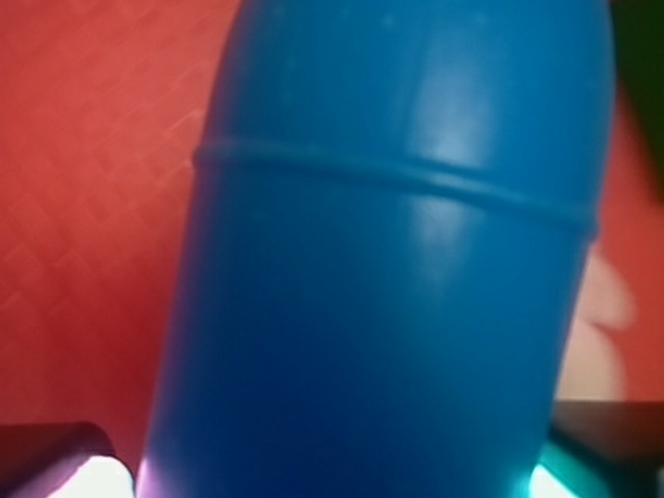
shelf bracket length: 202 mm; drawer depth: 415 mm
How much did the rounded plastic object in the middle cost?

I can't tell its price from a photo.

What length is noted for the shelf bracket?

The shelf bracket is noted as 202 mm long.

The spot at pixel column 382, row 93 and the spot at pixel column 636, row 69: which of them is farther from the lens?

The spot at pixel column 636, row 69.

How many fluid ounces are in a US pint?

There are 16 US fluid ounces in a US pint.

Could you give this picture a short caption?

A close-up of smooth blue plastic

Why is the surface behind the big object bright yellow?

It's actually red, not yellow.

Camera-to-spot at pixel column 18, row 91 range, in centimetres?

Approx. 11.1 centimeters.

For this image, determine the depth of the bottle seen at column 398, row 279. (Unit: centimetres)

Approx. 5.5 centimeters.

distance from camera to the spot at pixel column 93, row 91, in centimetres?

Approx. 11.6 centimeters.

